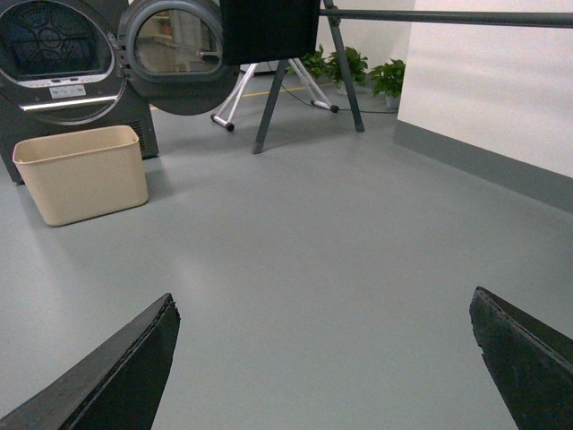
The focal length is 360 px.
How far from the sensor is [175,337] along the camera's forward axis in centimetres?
9.9

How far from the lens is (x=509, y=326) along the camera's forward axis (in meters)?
0.083

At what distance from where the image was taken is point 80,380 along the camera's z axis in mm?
67

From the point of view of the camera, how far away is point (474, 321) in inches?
3.82

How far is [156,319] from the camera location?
0.086m

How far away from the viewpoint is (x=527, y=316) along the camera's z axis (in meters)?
0.085

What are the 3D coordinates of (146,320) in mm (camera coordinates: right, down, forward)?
(-34, 24, 85)

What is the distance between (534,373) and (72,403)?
0.093 metres

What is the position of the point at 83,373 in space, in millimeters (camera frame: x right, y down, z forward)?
(-40, 30, 69)

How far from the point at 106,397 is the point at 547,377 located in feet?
0.291

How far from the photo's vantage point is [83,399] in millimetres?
63

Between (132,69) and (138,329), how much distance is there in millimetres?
1517

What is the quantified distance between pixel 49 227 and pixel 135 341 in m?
1.309

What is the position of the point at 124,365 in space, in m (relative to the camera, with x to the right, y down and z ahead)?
(-0.033, 0.030, 0.073)

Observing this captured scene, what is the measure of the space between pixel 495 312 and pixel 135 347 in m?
0.086

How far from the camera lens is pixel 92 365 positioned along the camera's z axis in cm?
7.1

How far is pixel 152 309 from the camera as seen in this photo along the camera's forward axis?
0.090 m
